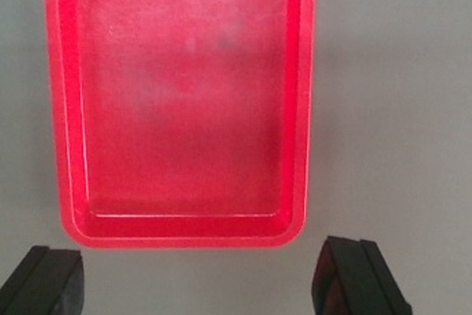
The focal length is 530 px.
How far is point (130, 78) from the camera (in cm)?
56.1
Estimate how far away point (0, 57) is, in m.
0.555
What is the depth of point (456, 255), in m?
0.623
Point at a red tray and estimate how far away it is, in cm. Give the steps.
Position in the image: (180, 34)
Edge pixels: (52, 90), (310, 90)
Apparent span = 310 − 52 = 258 px
True span ≈ 26.2 cm
Distance = focal length × true span ÷ apparent span = 530 × 26.2 ÷ 258 = 53.8 cm
